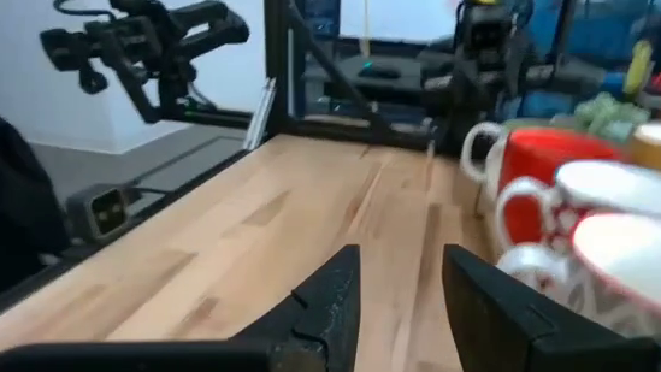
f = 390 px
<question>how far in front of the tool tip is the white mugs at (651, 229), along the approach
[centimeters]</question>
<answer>Around 7.2 cm</answer>
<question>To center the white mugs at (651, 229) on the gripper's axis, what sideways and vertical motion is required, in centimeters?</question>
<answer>Right 12.4 cm and down 2.5 cm</answer>
